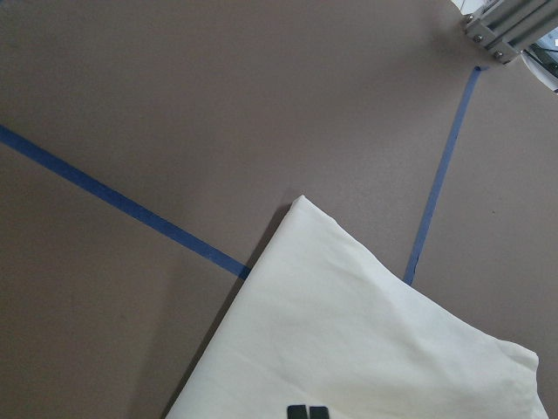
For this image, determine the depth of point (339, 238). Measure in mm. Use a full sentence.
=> Along the camera's viewing axis, point (339, 238) is 348 mm out.
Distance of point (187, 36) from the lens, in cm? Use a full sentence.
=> In this image, the depth of point (187, 36) is roughly 34.8 cm.
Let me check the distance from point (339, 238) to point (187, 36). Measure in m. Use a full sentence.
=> Between point (339, 238) and point (187, 36), the distance is 0.217 m.
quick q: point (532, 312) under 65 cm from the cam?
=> yes
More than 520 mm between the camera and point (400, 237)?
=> no
